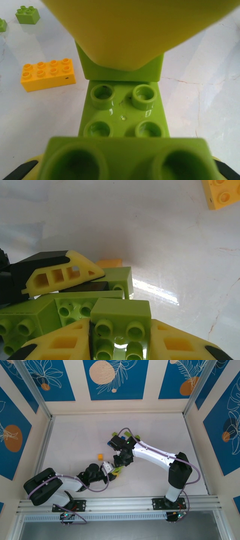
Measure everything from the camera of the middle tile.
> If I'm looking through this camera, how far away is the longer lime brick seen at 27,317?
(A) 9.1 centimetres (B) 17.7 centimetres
(A)
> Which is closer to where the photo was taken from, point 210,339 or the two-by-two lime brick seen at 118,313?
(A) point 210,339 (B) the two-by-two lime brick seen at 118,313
(B)
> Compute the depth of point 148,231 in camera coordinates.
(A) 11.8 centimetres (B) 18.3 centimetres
(B)
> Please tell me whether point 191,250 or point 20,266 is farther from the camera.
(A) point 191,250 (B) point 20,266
(A)
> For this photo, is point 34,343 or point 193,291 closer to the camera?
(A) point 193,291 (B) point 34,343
(B)
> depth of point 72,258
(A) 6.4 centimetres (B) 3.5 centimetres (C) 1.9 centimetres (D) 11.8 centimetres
(D)
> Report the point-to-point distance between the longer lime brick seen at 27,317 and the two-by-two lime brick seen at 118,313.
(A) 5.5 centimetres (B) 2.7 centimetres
(A)
